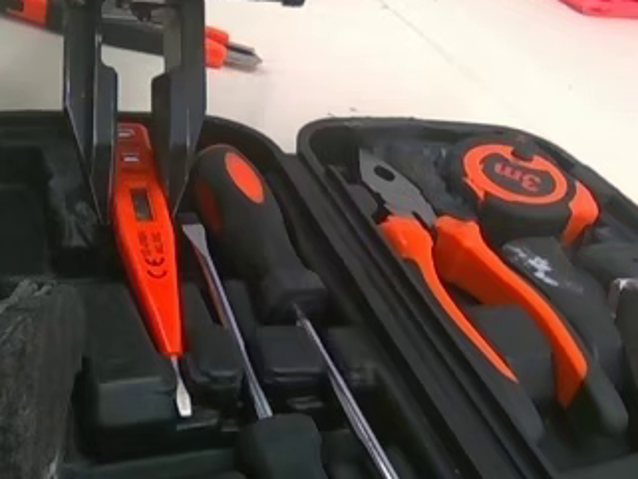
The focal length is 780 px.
What distance is the point at [563, 36] from the camera at in centimeters? -> The point at [563, 36] sits about 64.5 cm away.
Find the real distance, not the image one, between the point at [16, 146] and the point at [169, 279]. Answer in centimeters. -> The distance is about 9.1 cm.
Which is more close to camera, the point at [88, 24] or the point at [507, 273]? -> It's the point at [88, 24].
Distance of the point at [16, 146] from the lens in centimeters? -> That's 28.0 cm.
is the point at [88, 181] further away than 40 cm from cam
Yes or no? -> no
How far does the point at [400, 68] lie from the point of view of this shot in centimeters? -> Looks like 49.7 cm.
What depth does the camera see the point at [169, 279] at in centimeters? -> Close to 23.4 cm.
